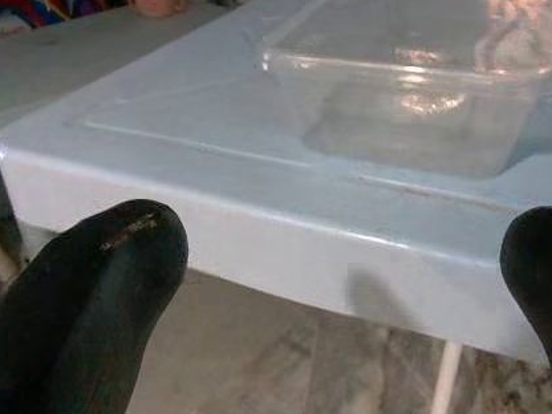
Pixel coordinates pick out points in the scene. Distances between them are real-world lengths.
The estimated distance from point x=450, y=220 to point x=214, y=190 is 9 cm.
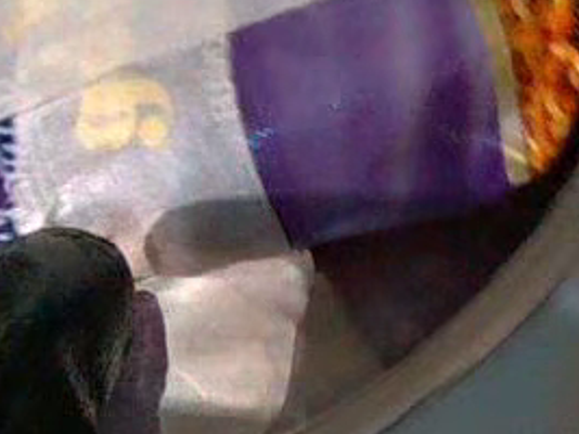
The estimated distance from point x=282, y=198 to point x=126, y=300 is 2 cm.
